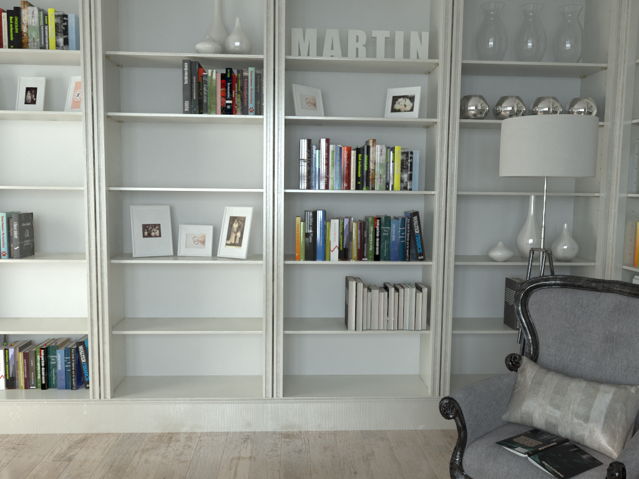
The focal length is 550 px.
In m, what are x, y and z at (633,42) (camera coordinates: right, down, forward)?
(1.73, -1.08, 3.04)

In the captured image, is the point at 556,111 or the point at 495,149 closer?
the point at 556,111

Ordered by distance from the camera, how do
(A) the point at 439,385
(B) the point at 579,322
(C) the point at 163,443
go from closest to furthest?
(B) the point at 579,322, (C) the point at 163,443, (A) the point at 439,385

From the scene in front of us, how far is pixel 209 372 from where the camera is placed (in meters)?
3.53

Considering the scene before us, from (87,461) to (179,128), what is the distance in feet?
6.30

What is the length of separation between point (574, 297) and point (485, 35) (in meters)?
1.65

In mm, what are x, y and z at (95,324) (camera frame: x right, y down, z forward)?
(-1251, 475, 3085)

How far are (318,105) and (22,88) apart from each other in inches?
67.9

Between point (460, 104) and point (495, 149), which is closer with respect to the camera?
point (460, 104)

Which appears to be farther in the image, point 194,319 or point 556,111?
point 194,319

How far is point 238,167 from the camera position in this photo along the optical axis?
342 centimetres

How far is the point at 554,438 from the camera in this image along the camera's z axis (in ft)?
7.09

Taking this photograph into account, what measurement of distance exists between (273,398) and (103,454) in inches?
36.7

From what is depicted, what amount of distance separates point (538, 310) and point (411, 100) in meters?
1.39

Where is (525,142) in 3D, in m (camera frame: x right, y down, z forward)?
(0.93, -0.44, 2.49)

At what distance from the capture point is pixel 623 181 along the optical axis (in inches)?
123

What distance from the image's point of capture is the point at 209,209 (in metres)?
3.44

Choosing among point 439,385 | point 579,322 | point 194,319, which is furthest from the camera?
point 194,319

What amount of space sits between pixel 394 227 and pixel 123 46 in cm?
195

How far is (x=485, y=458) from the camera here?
215 centimetres

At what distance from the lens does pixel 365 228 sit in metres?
3.20

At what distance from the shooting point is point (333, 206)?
3.47 meters

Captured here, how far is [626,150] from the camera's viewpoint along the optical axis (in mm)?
3096
